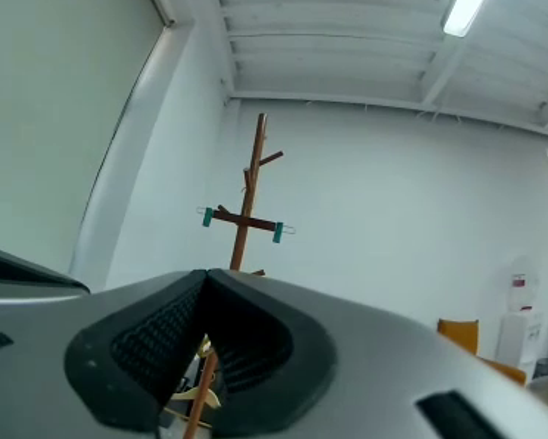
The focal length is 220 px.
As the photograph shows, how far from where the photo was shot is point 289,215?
1945 millimetres

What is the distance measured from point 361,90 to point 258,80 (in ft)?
3.425

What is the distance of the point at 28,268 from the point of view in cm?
9.9

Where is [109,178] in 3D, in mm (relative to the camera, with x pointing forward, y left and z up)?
(862, 775, 165)

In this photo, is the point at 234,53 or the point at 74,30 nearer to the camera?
the point at 74,30

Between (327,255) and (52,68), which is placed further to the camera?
(327,255)

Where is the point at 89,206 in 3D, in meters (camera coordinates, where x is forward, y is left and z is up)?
(0.834, 0.867, 0.017)

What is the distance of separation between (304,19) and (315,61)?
45.1 centimetres

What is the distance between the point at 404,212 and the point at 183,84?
6.535ft

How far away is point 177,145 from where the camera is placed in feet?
3.954

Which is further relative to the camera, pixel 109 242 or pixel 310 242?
pixel 310 242

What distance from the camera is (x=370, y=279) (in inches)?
71.86

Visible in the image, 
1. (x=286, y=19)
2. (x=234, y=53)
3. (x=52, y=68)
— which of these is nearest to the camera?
(x=52, y=68)

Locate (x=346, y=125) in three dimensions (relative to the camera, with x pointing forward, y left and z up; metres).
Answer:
(2.091, -0.743, 0.863)

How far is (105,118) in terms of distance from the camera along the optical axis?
31.69 inches

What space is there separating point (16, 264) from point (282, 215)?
1870 millimetres

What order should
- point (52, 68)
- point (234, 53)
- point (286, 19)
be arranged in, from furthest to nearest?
point (234, 53) > point (286, 19) > point (52, 68)

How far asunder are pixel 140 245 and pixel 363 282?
161.6 centimetres

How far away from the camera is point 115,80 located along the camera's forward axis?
2.600 feet

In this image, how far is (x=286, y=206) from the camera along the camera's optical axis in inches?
77.18

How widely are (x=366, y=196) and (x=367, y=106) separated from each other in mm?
953

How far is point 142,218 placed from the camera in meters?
0.978

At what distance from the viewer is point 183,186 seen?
1.399m
